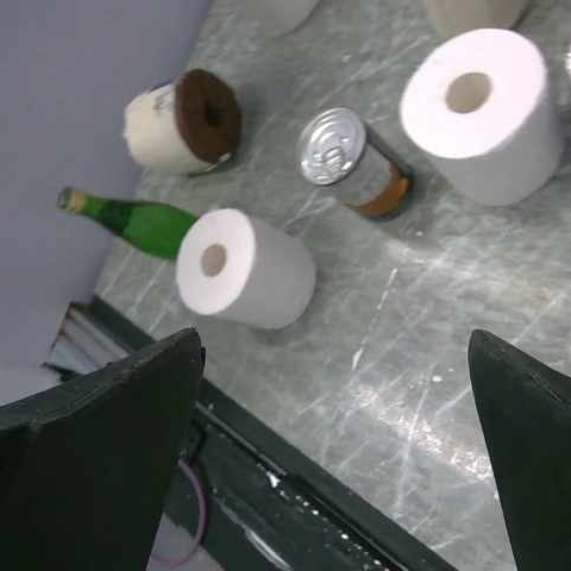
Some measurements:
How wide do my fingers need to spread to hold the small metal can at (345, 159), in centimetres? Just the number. 6.6
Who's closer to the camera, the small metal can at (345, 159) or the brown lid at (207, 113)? small metal can
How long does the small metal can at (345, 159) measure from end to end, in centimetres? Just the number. 12.4
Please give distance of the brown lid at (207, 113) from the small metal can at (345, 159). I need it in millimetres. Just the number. 292
